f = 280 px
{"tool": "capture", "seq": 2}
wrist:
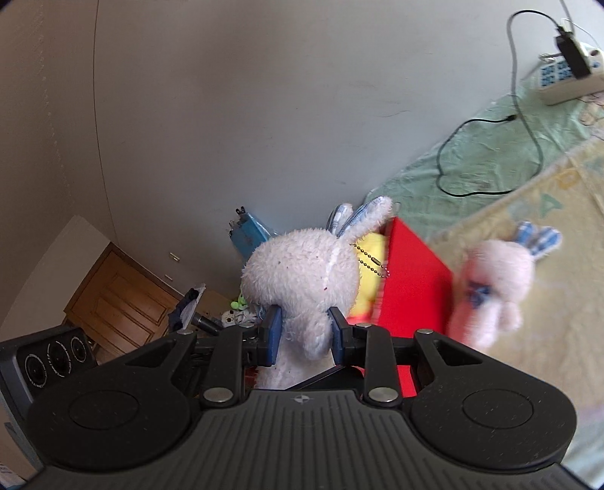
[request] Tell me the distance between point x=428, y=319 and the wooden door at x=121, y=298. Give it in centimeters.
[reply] 283.4
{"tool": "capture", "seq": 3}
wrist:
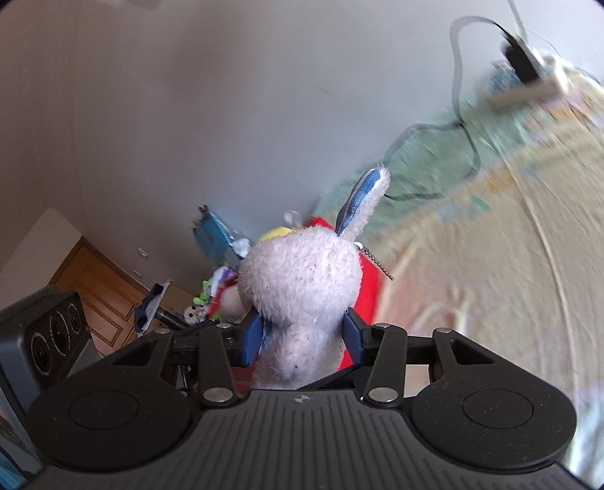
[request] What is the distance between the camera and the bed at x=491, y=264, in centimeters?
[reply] 24.3
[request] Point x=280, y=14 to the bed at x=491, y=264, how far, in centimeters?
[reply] 64.8
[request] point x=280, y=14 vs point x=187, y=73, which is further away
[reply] point x=187, y=73
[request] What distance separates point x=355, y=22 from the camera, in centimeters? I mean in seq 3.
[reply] 45.9
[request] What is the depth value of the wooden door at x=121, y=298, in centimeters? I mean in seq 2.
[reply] 231.2
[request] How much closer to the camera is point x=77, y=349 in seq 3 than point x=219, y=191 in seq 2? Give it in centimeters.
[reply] 97.9
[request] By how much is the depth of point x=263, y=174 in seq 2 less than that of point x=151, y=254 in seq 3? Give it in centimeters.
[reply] 80.3
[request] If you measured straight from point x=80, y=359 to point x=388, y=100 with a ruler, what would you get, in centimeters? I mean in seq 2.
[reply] 70.4
